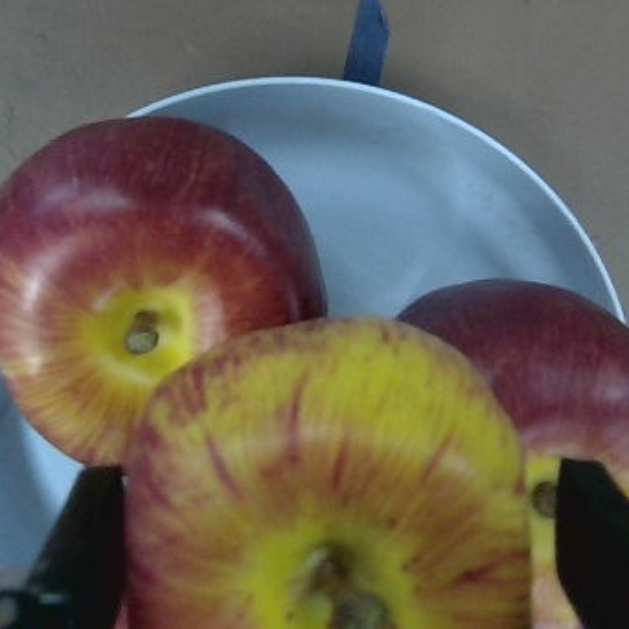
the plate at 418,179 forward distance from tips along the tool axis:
7.3cm
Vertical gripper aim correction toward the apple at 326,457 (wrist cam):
up
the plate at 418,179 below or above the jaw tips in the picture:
above
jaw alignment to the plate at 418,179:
right: 2.6cm, up: 5.2cm
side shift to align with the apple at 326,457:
left: 0.4cm
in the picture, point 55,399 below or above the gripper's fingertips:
above
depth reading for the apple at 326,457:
11.8cm
